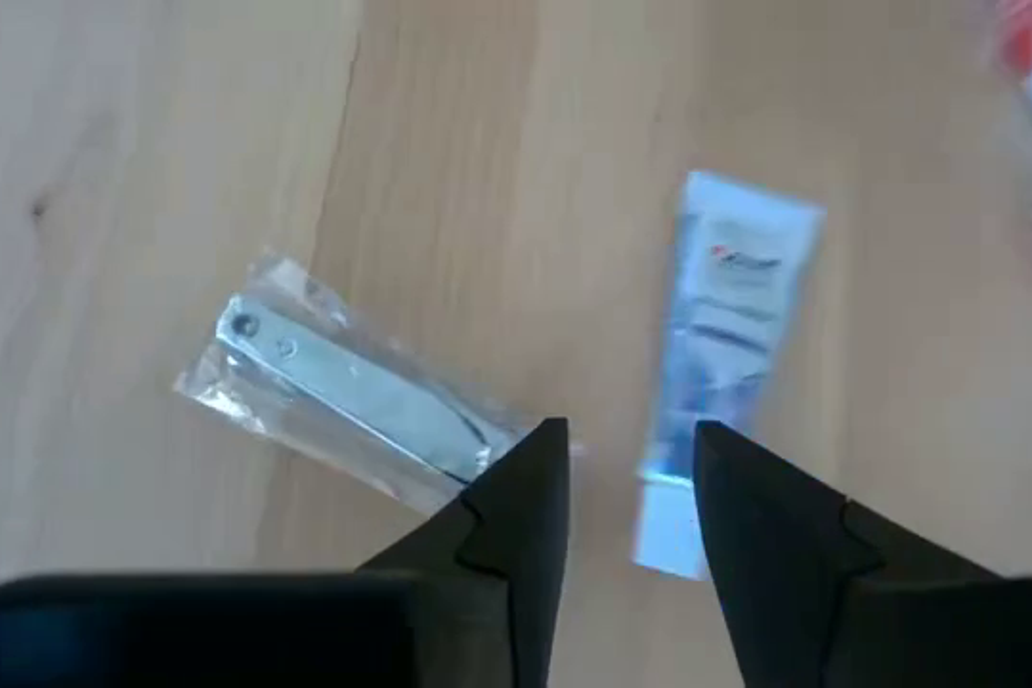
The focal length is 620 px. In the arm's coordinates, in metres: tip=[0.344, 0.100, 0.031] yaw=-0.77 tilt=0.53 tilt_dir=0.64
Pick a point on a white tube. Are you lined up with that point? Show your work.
White tube: pixel (723, 346)
Going straight down, the gripper lands at: (605, 445)
Gap right in the picture ≈ 0.026 m
Gap up in the picture ≈ 0.024 m
Picture right, in the arm's axes = (cos(yaw), sin(yaw)) = (cos(-0.77), sin(-0.77)) = (0.718, -0.696)
Picture up, in the arm's axes = (-sin(yaw), cos(yaw)) = (0.696, 0.718)
Move = gap right × picture right + gap up × picture up = 0.026 × (0.718, -0.696) + 0.024 × (0.696, 0.718) = (0.035, -0.001) m
Target = tip + move = (0.344, 0.100) + (0.035, -0.001) = (0.379, 0.099) m
Distance to move = √(0.035² + (-0.001)²) = 0.035 m
Lined up (within 0.02 m)? 0.035 ≥ 0.02, so no
